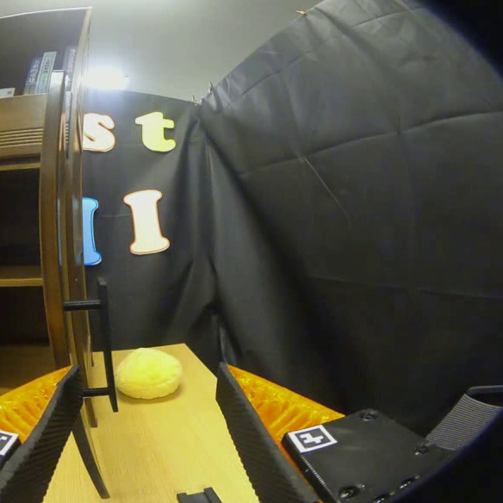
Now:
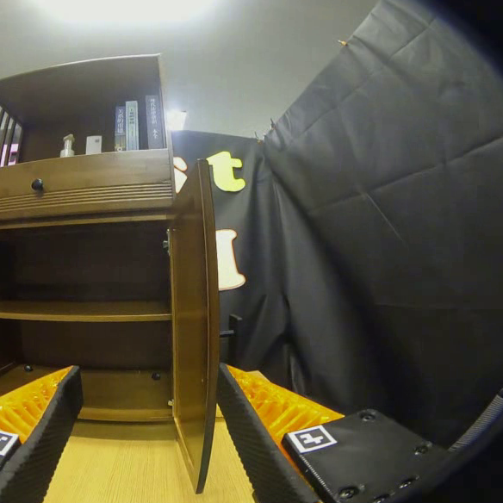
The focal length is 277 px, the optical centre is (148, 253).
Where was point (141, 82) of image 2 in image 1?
[64, 34]
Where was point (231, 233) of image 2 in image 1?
[156, 194]
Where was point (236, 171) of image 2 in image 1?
[167, 132]
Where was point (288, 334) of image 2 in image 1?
[216, 304]
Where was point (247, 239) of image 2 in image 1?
[174, 202]
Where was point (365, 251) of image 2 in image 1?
[301, 217]
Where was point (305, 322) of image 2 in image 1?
[233, 292]
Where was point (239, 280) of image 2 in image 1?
[163, 244]
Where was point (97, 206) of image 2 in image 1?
out of view
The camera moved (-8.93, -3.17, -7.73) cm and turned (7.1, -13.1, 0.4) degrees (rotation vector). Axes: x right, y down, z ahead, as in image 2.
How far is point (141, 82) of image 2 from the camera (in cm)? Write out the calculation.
Match in image 1: (64, 34)
Lens distortion: too large to triangulate
Depth ~ 73.1 cm
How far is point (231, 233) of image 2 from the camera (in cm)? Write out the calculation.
Match in image 1: (156, 194)
Lens distortion: too large to triangulate
Depth ~ 135.3 cm
